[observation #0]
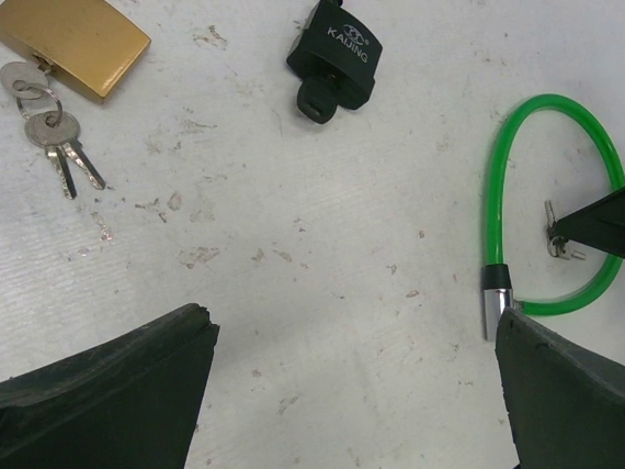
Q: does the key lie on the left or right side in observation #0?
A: left
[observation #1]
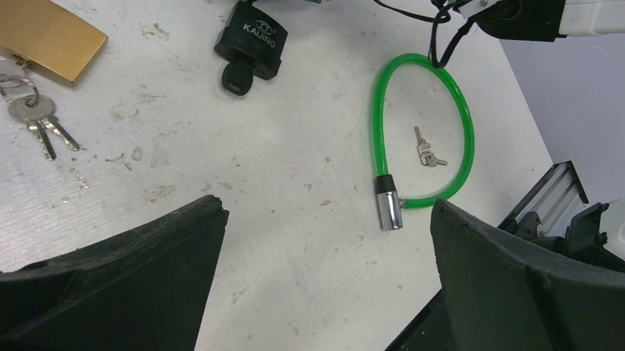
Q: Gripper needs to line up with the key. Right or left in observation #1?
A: left
